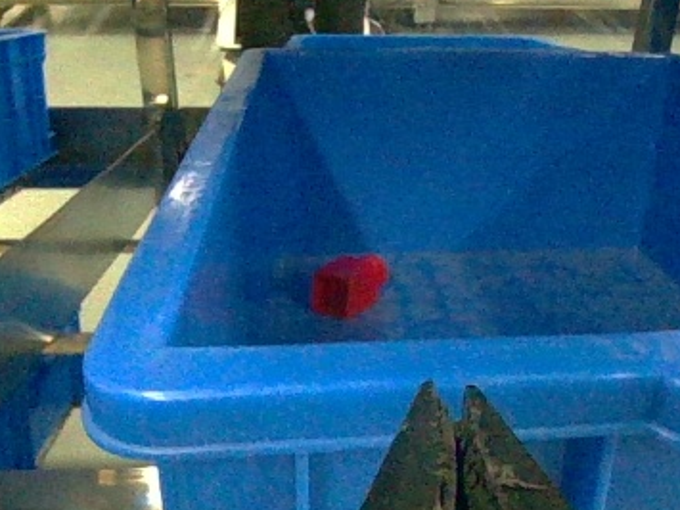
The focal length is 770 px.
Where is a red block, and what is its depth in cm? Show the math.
Location: (349, 282)
Edges: (313, 286), (382, 286)
Span in pixels = 382 - 313 = 69 px
Actual span ≈ 5.2 cm
Depth = focal length * actual span / span in pixels = 770 * 5.2 / 69 = 58.0 cm
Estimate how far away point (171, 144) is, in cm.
104.0
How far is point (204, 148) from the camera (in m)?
0.32
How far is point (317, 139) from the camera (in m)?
0.61
